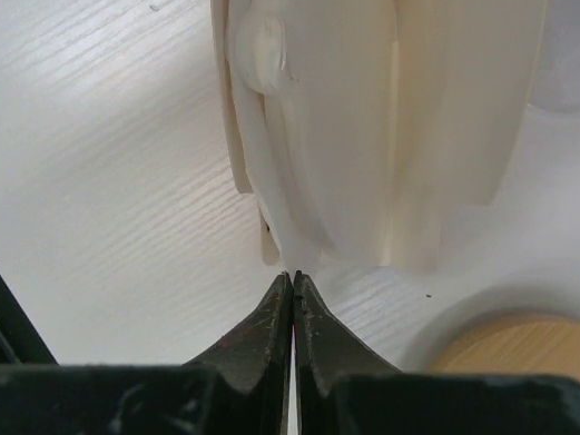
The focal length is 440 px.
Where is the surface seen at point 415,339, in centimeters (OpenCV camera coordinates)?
(6.1, 5.9, 20.7)

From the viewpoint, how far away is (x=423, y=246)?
0.195 metres

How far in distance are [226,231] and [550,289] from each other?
15.8 cm

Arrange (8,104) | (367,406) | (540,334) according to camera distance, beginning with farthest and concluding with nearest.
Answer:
(8,104) > (540,334) > (367,406)

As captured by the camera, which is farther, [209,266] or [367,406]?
[209,266]

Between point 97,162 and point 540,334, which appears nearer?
point 540,334

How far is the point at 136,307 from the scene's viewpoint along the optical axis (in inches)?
8.23

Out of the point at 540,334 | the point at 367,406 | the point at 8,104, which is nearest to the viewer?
the point at 367,406

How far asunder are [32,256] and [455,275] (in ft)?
0.658

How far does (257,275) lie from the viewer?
0.677ft

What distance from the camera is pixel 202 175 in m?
0.203

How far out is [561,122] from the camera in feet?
0.648

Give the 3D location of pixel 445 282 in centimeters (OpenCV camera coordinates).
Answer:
(7.4, 3.1, 20.5)

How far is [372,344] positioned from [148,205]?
12.5 centimetres

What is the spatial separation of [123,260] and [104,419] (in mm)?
188

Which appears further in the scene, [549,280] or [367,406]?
[549,280]

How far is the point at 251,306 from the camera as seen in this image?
20.8 cm

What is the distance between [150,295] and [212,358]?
0.460 ft

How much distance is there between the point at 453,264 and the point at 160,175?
5.65 inches

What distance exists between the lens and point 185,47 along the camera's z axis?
19.8cm

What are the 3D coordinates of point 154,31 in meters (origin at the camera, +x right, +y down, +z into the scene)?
(-0.061, -0.083, 0.198)

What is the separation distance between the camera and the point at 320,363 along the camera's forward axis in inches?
2.99

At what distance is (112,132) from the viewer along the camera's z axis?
0.664 ft
